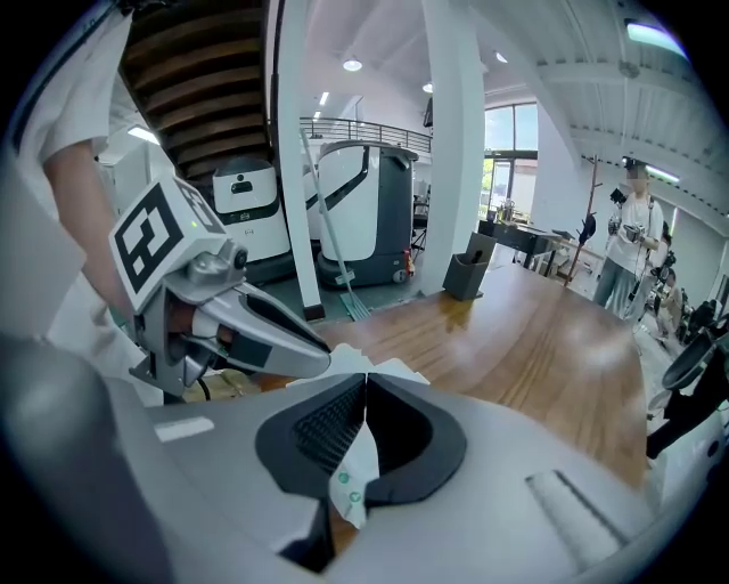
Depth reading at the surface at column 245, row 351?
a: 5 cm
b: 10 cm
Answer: b: 10 cm
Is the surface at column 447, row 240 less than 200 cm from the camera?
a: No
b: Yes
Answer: b: Yes
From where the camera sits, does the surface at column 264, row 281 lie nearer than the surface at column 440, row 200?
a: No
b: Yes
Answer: a: No
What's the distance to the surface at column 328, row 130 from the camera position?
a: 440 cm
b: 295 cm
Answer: a: 440 cm
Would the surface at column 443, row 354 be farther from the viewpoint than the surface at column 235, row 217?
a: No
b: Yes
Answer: a: No
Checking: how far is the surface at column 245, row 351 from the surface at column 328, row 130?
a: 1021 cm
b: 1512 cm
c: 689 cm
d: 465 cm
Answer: c: 689 cm
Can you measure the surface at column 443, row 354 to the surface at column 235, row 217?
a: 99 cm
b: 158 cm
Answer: b: 158 cm
